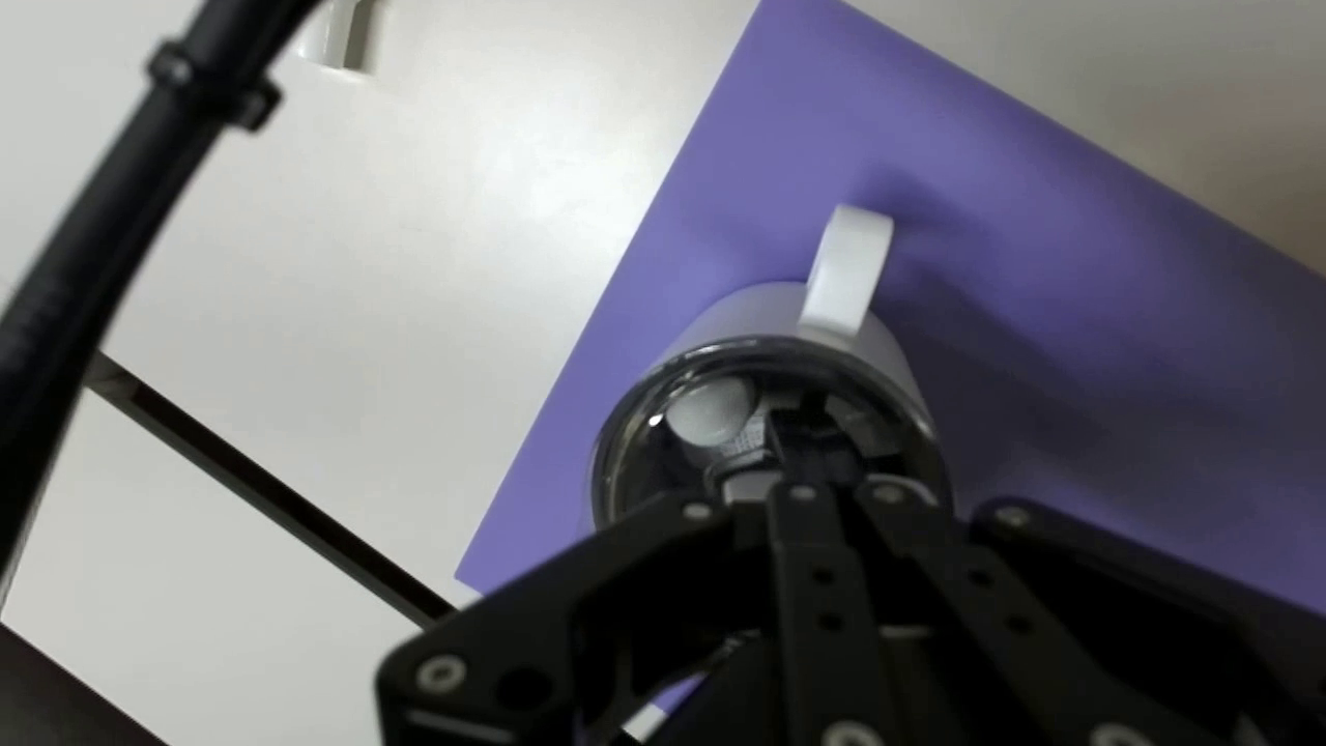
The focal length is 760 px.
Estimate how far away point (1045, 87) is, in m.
0.23
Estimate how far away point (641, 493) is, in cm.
18.7
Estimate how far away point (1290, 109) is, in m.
0.22
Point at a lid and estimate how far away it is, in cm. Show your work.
Pixel: (714, 413)
Edges: (599, 435), (927, 419)
Size in pixels = √((927 - 599)² + (435 - 419)²) = 328 px
True size ≈ 7.5 cm
Depth = focal length · true size / size in pixels = 760 · 7.5 / 328 = 17.4 cm
